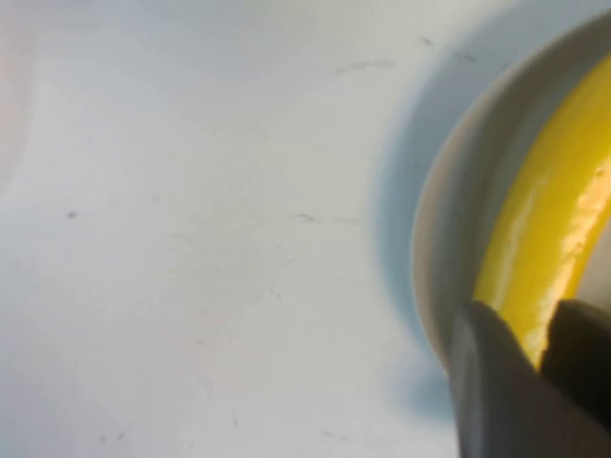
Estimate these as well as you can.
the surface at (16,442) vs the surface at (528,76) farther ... surface at (16,442)
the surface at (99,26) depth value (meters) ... 0.267
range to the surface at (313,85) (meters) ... 0.253
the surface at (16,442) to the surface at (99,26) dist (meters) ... 0.227
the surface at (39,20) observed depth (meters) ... 0.272
